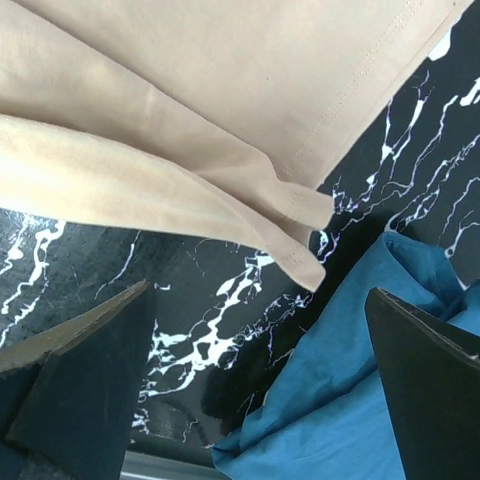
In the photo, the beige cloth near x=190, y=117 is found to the left of the gripper.
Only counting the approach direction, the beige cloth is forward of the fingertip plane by 10.0 cm.
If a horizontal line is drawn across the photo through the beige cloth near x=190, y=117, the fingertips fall below it.
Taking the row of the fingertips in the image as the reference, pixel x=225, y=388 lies below it.
